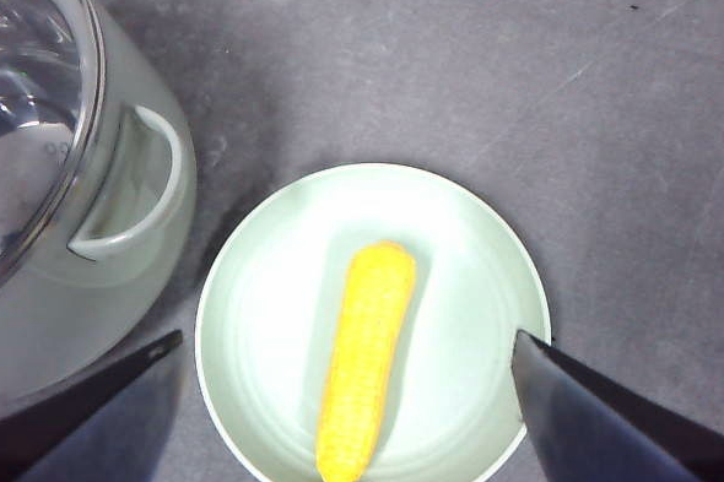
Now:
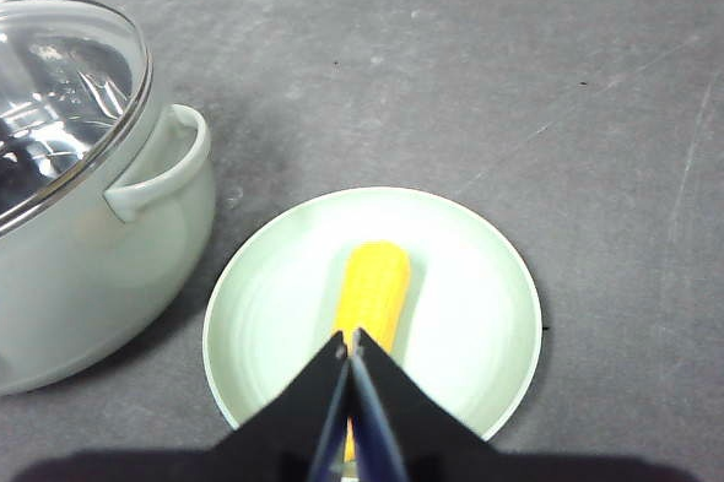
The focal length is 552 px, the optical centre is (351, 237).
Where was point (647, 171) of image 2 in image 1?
[688, 144]
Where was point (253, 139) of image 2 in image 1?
[234, 64]
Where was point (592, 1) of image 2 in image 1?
out of view
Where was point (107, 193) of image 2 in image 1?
[73, 246]
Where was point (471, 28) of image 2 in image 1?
out of view
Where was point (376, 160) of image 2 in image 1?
[380, 106]
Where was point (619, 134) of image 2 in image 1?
[665, 88]
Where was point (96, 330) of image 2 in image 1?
[81, 355]
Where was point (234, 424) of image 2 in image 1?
[235, 448]
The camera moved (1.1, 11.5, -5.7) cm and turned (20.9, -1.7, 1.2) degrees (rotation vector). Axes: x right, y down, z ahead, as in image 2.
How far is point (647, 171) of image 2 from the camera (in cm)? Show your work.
Same point in image 1: (688, 144)
Lens distortion: small
Without the rotation = (688, 144) rotated by (-20.9, 1.7, -1.2) degrees = (712, 340)
Shift in y = 340 - 171 = 169 px
Pixels from centre = 340 - 237 = 103 px
Depth = (focal length * move down - pixels from centre * move ahead) / shift = (552 * 11.5 - 103 * (-5.7)) / 169 = (6348 - (-587.1)) / 169 = 6935.1 / 169 = 41.0 cm
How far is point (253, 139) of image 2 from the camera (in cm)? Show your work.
Same point in image 1: (234, 64)
Lens distortion: small
Without the rotation = (234, 64) rotated by (-20.9, 1.7, -1.2) degrees = (254, 273)
Shift in y = 273 - 139 = 134 px
Pixels from centre = 273 - 237 = 36 px
Depth = (focal length * move down - pixels from centre * move ahead) / shift = (552 * 11.5 - 36 * (-5.7)) / 134 = (6348 - (-205.2)) / 134 = 6553.2 / 134 = 48.9 cm
